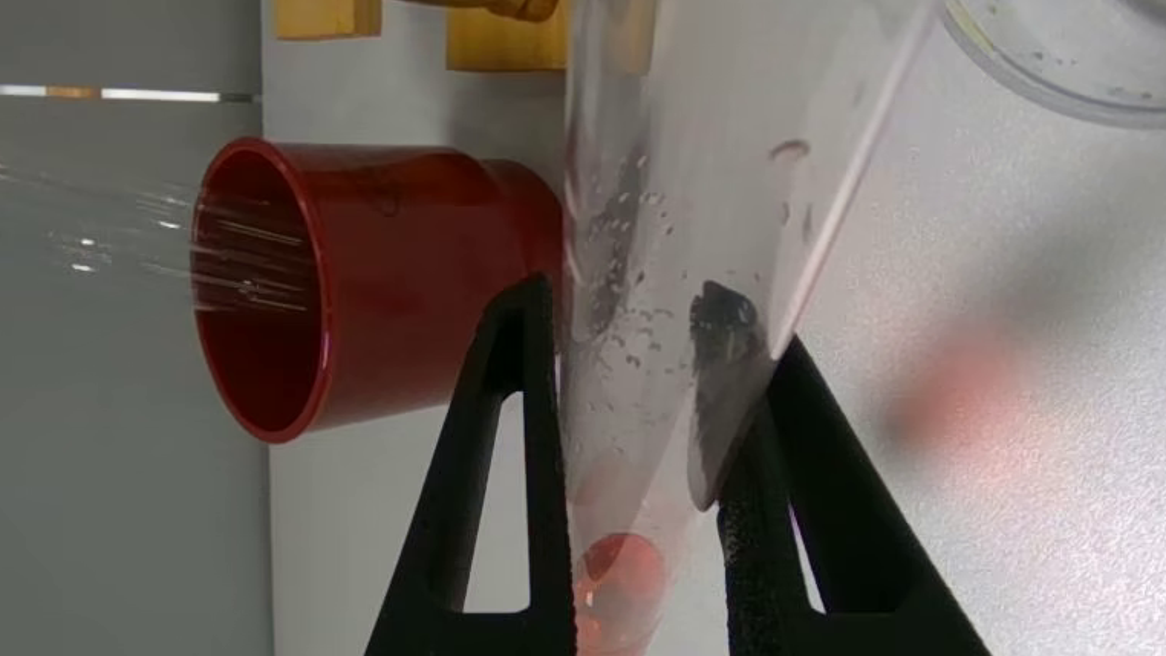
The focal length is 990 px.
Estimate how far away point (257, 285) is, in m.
0.297
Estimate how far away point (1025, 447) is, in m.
0.208
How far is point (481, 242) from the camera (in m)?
0.271
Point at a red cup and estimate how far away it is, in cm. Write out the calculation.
Pixel: (420, 227)
Endpoints: (367, 418), (382, 147)
Size in the image = sqrt((382 - 367)**2 + (418 - 147)**2) = 271 px
True size ~ 7.4 cm
Distance from the camera = focal length * true size / size in the image = 990 * 7.4 / 271 = 27.0 cm
